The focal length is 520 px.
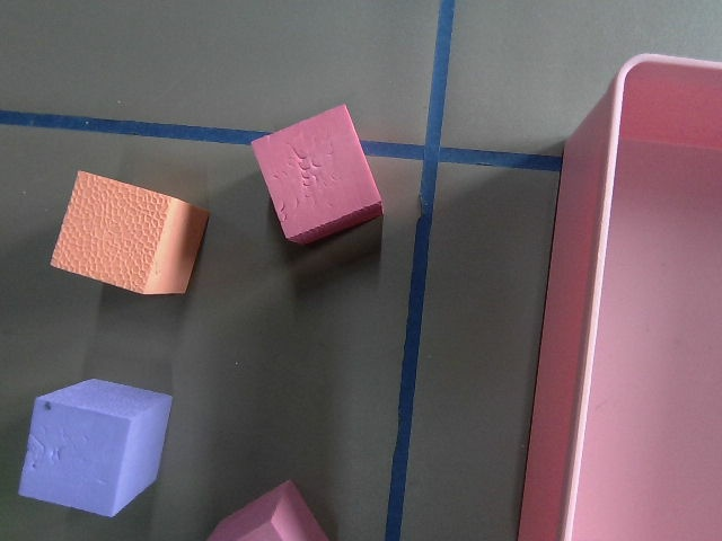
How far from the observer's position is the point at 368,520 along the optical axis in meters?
0.354

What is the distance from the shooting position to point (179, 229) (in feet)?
1.072

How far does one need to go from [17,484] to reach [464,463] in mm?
315

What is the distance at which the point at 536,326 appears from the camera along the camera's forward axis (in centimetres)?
35.0

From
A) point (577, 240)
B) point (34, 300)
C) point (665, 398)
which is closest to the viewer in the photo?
point (577, 240)

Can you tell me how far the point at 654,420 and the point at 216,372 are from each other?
11.63 inches

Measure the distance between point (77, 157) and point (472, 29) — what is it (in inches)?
11.47

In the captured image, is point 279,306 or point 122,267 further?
point 279,306

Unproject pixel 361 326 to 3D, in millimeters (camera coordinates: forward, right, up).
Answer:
(357, -1, -40)

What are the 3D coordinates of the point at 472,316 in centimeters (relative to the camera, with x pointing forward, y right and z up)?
(35.3, 7.4, -3.2)

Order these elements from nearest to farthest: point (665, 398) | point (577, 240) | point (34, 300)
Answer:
1. point (577, 240)
2. point (665, 398)
3. point (34, 300)

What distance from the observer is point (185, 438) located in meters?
0.363

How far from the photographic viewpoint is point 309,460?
357 mm

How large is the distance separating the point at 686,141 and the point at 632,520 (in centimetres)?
25.0

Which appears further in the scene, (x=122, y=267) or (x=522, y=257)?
(x=522, y=257)

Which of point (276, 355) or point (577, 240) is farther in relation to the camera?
point (276, 355)

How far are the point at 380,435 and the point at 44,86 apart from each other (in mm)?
345

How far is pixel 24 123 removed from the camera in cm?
37.5

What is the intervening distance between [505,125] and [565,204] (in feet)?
0.229

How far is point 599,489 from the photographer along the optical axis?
34.2 cm

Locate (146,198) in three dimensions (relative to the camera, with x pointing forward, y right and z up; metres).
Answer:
(0.306, -0.127, 0.041)

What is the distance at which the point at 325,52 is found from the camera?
0.363 m

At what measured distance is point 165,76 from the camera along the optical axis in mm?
369
